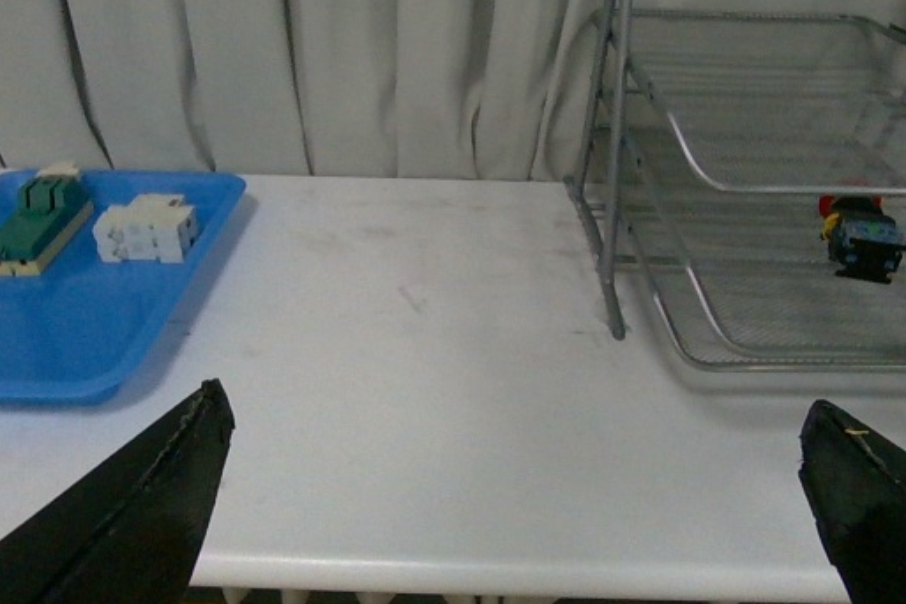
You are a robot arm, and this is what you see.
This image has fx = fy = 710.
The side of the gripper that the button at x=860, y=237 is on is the right.
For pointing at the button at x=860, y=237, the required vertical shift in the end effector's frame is down.
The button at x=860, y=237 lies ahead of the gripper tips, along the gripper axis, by 30.3 centimeters.
